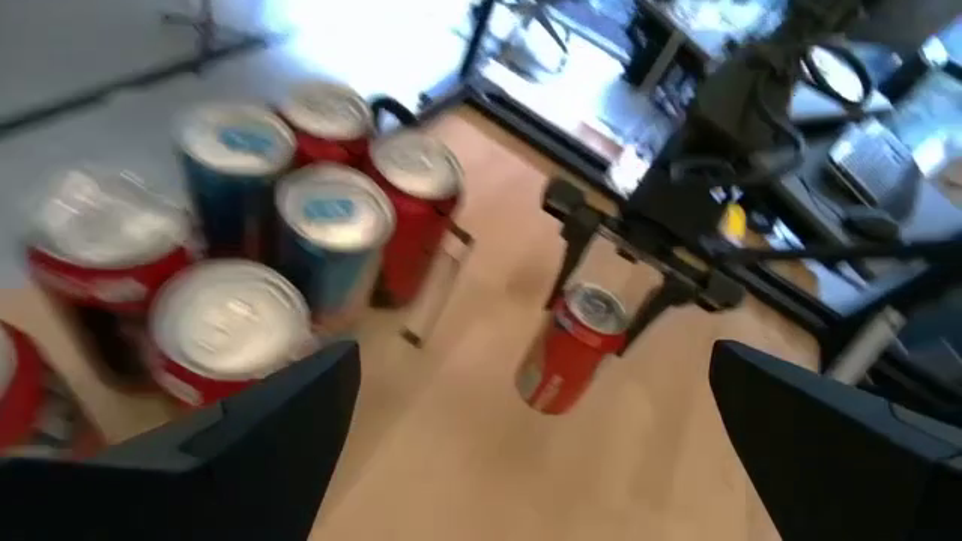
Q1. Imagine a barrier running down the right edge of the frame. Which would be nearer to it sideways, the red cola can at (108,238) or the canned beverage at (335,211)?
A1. the canned beverage

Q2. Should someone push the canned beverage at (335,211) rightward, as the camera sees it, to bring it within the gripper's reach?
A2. yes

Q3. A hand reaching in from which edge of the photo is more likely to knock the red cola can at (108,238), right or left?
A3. left

